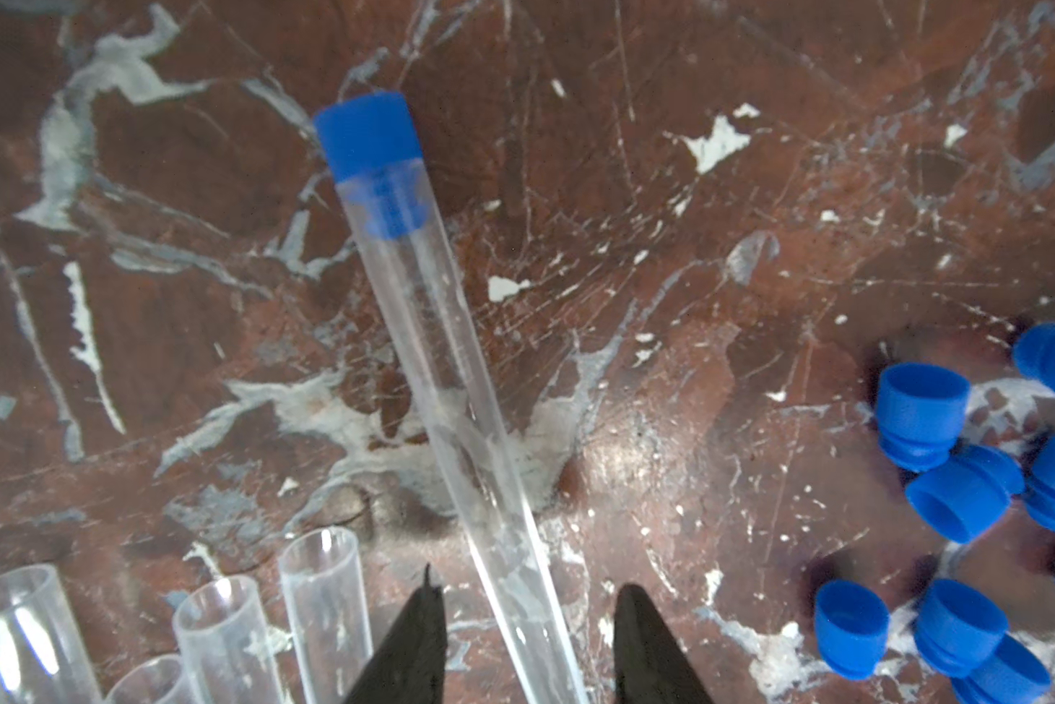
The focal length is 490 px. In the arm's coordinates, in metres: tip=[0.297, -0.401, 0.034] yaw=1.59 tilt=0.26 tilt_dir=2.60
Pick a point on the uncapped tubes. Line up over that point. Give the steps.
Uncapped tubes: at (228, 649)
Going straight down, the gripper lands at: (517, 549)
Gap right in the picture ≈ -0.066 m
Gap up in the picture ≈ -0.020 m
Picture right, in the arm's axes = (cos(yaw), sin(yaw)) = (cos(1.59), sin(1.59)) = (-0.019, 1.000)
Picture up, in the arm's axes = (-sin(yaw), cos(yaw)) = (-1.000, -0.019)
Move = gap right · picture right + gap up · picture up = -0.066 · (-0.019, 1.000) + (-0.020) · (-1.000, -0.019) = (0.021, -0.066) m
Target = tip + move = (0.297, -0.401) + (0.021, -0.066) = (0.318, -0.467) m
Length of the move = √(0.021² + (-0.066)²) = 0.069 m
Lined up before the move (within 0.02 m)? 0.069 ≥ 0.02, so no
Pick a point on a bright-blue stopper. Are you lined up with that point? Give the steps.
Bright-blue stopper: at (367, 129)
Going straight down, the gripper lands at: (517, 549)
Gap right in the picture ≈ -0.024 m
Gap up in the picture ≈ 0.083 m
Picture right, in the arm's axes = (cos(yaw), sin(yaw)) = (cos(1.59), sin(1.59)) = (-0.019, 1.000)
Picture up, in the arm's axes = (-sin(yaw), cos(yaw)) = (-1.000, -0.019)
Move = gap right · picture right + gap up · picture up = -0.024 · (-0.019, 1.000) + 0.083 · (-1.000, -0.019) = (-0.083, -0.026) m
Target = tip + move = (0.297, -0.401) + (-0.083, -0.026) = (0.214, -0.427) m
Length of the move = √((-0.083)² + (-0.026)²) = 0.087 m
Lined up (within 0.02 m)? 0.087 ≥ 0.02, so no
